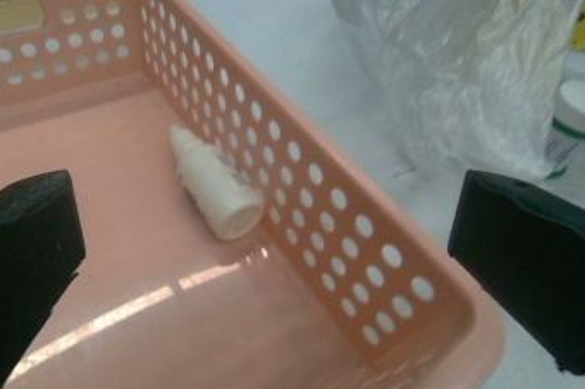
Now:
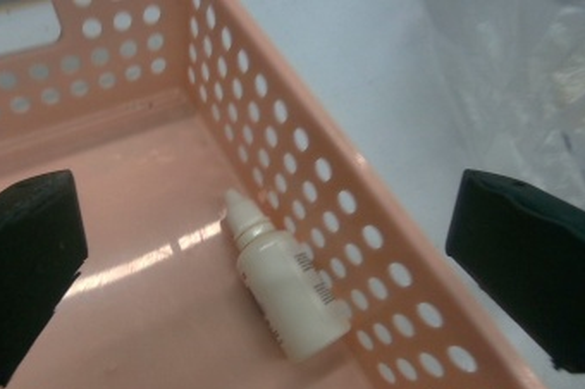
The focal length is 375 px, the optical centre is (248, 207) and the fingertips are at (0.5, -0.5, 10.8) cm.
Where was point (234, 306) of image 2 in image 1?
[178, 210]
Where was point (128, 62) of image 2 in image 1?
[97, 47]
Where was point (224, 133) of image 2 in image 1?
[181, 103]
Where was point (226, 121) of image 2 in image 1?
[181, 92]
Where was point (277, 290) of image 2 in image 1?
[201, 175]
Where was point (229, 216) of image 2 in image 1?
[171, 141]
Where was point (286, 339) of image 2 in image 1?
[208, 211]
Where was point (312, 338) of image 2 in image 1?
[228, 205]
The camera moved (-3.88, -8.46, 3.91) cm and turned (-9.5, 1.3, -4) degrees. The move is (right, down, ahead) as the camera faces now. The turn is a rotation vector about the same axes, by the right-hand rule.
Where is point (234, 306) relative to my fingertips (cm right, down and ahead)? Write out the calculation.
In image 1: (178, 210)
Lens distortion: small
Corrected for the turn = (178, 210) rotated by (9.5, -1.3, 4) degrees = (170, 142)
Parallax in y = 142 − 306 = -164 px
Pixels from centre = 142 − 207 = -65 px
Depth = (focal length × move down − pixels from centre × move ahead) ÷ parallax = (375 × (-8.46) − (-65) × 3.91) ÷ (-164) = (-3172.5 − (-254.15)) ÷ (-164) = -2918.35 ÷ (-164) = 17.8 cm
Right of the camera = (x − centre x) × depth ÷ focal length = (234 − 248) × 17.8 ÷ 375 = -0.7 cm
Down from the camera = (y − centre y) × depth ÷ focal length = (306 − 207) × 17.8 ÷ 375 = 4.7 cm
From the fingertips = (right, down, depth) − fingertips = (-0.7, 4.7, 17.8) − (0.5, -0.5, 10.8) = (-1.2, 5.2, 7.0) cm
Is that point where the fingertips would close? no
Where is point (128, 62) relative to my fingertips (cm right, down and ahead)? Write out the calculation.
In image 1: (97, 47)
Lens distortion: small
Corrected for the turn = (97, 47) rotated by (9.5, -1.3, 4) degrees = (87, -47)
Parallax in y = -47 − 62 = -109 px
Pixels from centre = -47 − 207 = -254 px
Depth = (focal length × move down − pixels from centre × move ahead) ÷ parallax = (375 × (-8.46) − (-254) × 3.91) ÷ (-109) = (-3172.5 − (-993.14)) ÷ (-109) = -2179.36 ÷ (-109) = 20.0 cm
Right of the camera = (x − centre x) × depth ÷ focal length = (128 − 248) × 20.0 ÷ 375 = -6.4 cm
Down from the camera = (y − centre y) × depth ÷ focal length = (62 − 207) × 20.0 ÷ 375 = -7.7 cm
From the fingertips = (right, down, depth) − fingertips = (-6.4, -7.7, 20.0) − (0.5, -0.5, 10.8) = (-6.9, -7.2, 9.2) cm
Is that point where the fingertips would close? no
